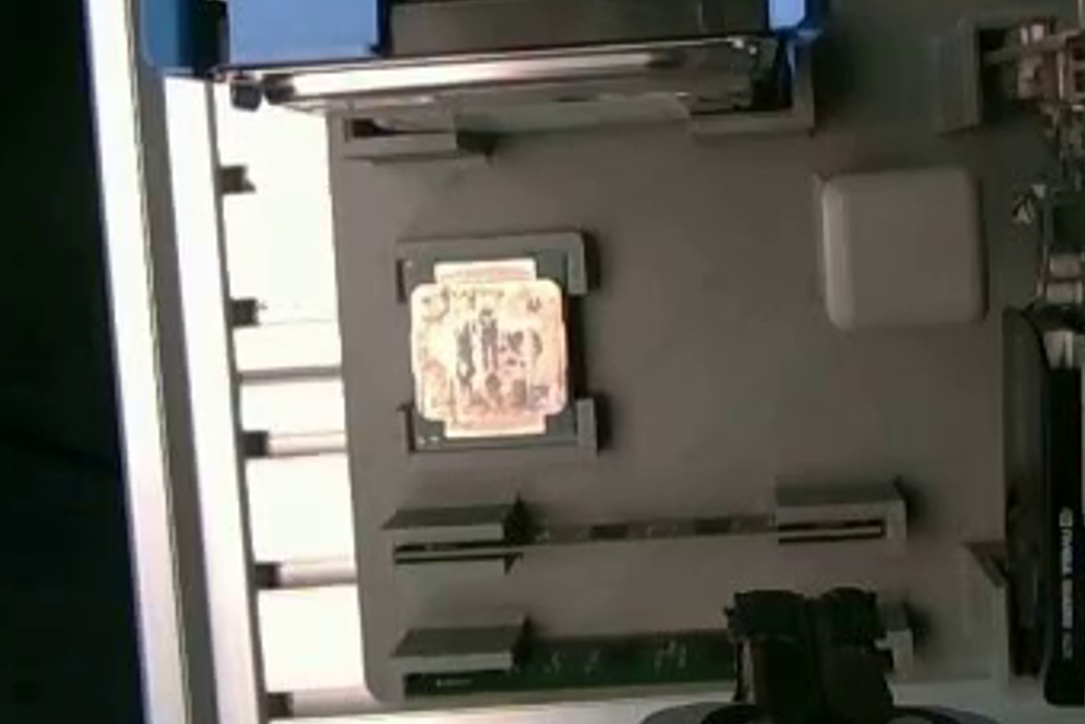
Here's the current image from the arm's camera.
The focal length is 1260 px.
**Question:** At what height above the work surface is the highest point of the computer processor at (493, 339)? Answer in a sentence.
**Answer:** Measured up from the work surface, the highest point of the computer processor at (493, 339) is at 0.022 meters.

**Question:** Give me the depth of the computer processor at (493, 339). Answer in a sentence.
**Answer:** The distance between the camera and the computer processor at (493, 339) comes out to 0.350 meters.

